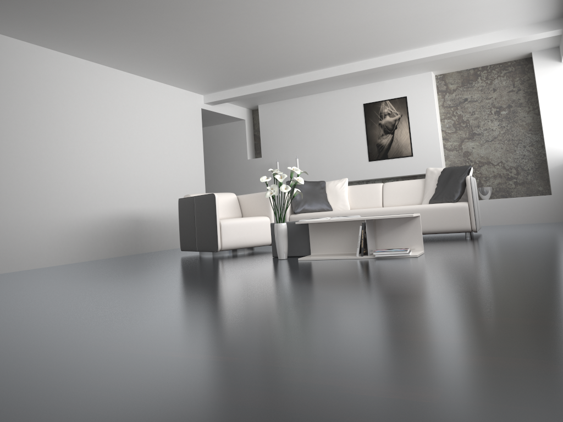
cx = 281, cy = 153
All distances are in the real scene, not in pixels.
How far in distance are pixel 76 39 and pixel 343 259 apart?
3.88 meters

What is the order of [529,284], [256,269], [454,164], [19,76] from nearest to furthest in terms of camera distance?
[529,284]
[256,269]
[19,76]
[454,164]

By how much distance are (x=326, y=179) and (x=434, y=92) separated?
232cm

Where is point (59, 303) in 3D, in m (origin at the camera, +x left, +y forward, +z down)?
(1.18, 2.58, 0.80)

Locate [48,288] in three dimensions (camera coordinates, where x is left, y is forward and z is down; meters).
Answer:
(1.60, 3.32, 0.93)

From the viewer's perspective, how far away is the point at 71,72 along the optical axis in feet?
19.4

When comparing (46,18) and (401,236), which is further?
(46,18)

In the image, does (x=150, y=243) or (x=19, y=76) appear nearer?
(x=19, y=76)

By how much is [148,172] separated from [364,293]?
17.0ft

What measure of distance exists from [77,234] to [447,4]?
4932mm

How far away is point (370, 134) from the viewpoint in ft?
26.9

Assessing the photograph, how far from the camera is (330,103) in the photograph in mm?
8606

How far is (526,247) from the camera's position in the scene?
12.2 ft

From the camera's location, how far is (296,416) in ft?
3.04

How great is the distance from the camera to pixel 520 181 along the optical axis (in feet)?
24.1

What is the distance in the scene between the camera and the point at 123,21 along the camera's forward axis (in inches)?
199

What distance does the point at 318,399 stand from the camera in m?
1.00

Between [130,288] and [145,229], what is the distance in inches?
151

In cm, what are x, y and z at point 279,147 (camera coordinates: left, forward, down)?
(4, 902, -10)

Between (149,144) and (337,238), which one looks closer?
(337,238)

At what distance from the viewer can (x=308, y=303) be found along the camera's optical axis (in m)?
2.08

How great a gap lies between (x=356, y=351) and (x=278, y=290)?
1202 mm

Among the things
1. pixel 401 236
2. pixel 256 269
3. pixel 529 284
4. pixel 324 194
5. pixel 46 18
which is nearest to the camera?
pixel 529 284
